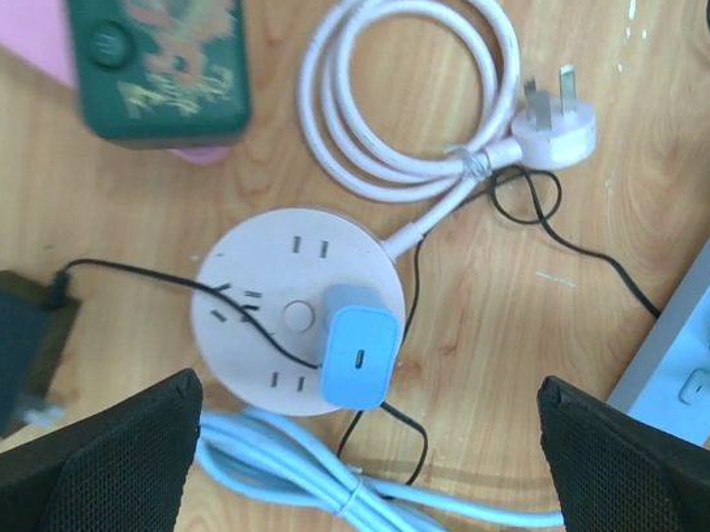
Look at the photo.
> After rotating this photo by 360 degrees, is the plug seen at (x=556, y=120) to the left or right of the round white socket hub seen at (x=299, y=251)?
Right
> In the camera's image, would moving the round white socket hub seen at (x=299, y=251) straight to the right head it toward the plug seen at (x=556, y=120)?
Yes
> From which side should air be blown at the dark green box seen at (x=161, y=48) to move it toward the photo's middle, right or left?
Left
